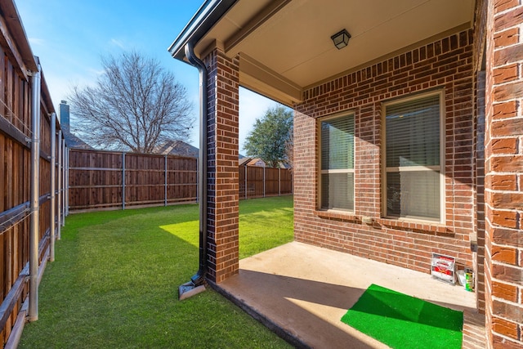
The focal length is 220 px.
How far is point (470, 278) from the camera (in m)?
2.42
